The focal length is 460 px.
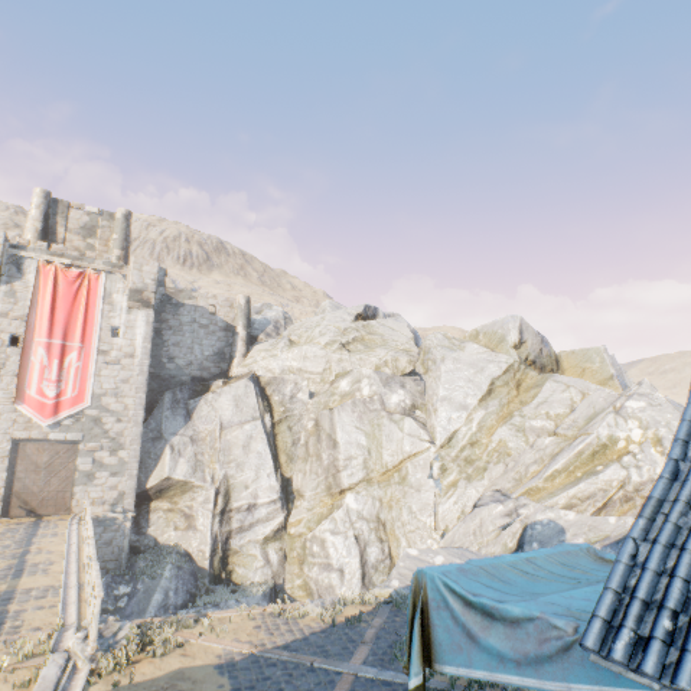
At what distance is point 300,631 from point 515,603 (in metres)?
8.45

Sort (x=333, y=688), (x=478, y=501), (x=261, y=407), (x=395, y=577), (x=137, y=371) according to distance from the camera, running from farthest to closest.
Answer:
(x=261, y=407) → (x=137, y=371) → (x=478, y=501) → (x=395, y=577) → (x=333, y=688)

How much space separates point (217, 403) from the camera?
1213 inches

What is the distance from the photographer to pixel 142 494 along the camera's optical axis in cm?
2754

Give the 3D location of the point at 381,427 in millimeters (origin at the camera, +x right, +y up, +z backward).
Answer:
(2136, -4841, -26577)

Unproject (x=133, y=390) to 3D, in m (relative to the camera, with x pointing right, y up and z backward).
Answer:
(-12.35, -2.70, -27.62)

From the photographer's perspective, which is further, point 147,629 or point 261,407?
point 261,407

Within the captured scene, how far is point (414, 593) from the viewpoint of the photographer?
19.2 feet

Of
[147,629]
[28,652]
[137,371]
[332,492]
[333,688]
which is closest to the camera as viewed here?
[333,688]

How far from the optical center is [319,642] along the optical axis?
10525mm

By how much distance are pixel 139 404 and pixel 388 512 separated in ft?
51.6

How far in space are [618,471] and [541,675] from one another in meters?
15.4

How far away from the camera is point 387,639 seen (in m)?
10.7

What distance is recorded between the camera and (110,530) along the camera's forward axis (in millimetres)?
25956

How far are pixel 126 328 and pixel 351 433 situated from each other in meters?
14.7

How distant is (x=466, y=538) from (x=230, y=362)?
20946 millimetres

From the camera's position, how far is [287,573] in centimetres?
2521

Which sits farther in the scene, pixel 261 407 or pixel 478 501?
pixel 261 407

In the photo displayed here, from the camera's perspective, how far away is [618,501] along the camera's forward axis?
16.7m

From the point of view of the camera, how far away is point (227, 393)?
31.1m

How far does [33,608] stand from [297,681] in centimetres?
789

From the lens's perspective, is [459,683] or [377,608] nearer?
[459,683]

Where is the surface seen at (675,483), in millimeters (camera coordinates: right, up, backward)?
(2498, -1053, -3336)
